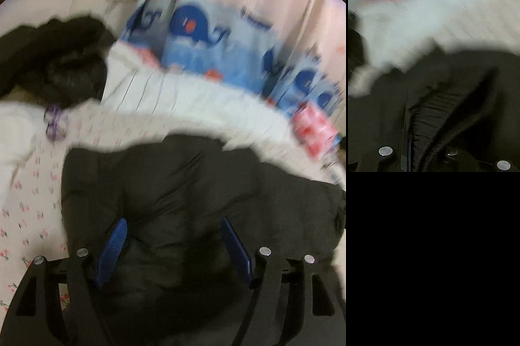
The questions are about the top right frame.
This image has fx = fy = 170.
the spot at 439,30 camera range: 0.454 meters
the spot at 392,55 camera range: 0.585 meters
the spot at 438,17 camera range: 0.487 meters
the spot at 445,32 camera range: 0.430 meters
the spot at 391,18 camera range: 0.753 meters
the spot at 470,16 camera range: 0.387 meters
